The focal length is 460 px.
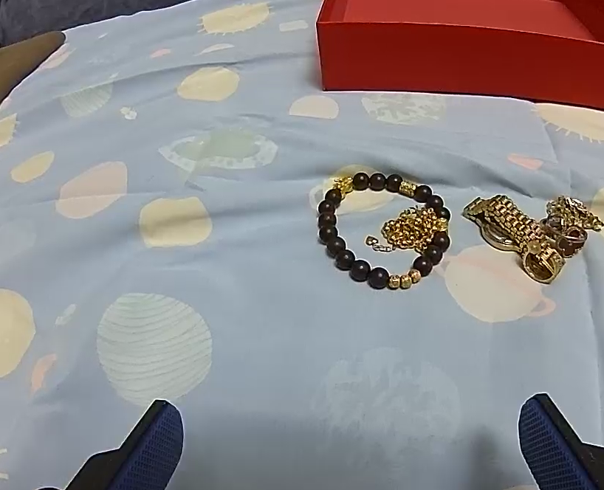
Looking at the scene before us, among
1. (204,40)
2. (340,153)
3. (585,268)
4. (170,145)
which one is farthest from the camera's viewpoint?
(204,40)

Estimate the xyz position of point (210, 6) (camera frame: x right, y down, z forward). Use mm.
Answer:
(-98, -245, 419)

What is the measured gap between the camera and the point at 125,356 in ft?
0.54

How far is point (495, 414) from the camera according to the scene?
0.14 m

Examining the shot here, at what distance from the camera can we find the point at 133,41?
393 millimetres

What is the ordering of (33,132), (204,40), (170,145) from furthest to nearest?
1. (204,40)
2. (33,132)
3. (170,145)

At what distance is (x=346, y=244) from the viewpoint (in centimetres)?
19.6

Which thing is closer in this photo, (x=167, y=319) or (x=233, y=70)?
(x=167, y=319)

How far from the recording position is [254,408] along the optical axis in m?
0.15

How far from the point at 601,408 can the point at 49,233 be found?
0.27m

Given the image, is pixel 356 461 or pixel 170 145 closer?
pixel 356 461

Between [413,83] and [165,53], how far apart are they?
22.1 cm

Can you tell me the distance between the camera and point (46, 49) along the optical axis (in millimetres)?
422

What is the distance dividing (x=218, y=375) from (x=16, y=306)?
0.389ft

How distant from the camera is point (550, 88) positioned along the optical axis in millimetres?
253

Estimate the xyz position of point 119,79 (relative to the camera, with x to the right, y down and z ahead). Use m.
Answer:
(-0.148, -0.134, 0.331)

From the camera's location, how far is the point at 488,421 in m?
0.14

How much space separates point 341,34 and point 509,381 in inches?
8.37

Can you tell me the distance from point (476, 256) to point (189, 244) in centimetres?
12.7

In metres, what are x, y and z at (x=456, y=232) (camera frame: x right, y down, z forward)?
(0.069, -0.006, 0.196)

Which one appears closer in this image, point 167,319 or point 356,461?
point 356,461

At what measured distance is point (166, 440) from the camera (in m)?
0.10
